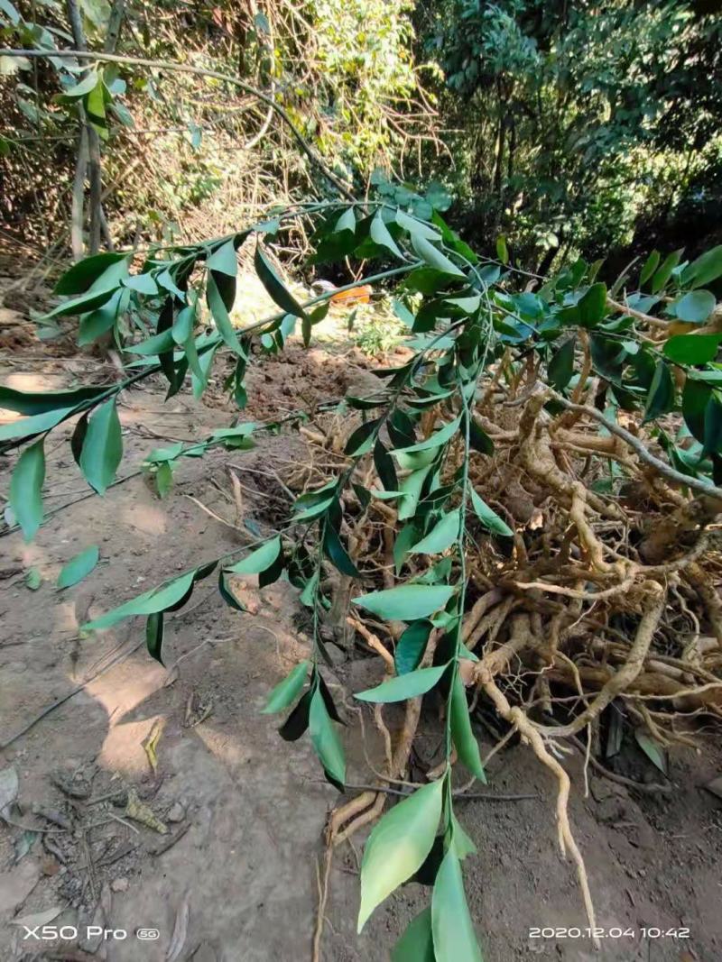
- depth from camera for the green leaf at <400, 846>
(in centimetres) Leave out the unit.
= 37.1
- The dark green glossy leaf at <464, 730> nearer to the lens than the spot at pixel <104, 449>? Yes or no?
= Yes
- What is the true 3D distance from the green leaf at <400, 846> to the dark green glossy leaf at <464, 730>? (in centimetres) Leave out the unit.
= 8.9
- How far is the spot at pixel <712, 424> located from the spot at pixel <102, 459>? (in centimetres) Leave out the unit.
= 58.0
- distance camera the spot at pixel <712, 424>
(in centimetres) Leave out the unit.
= 57.1
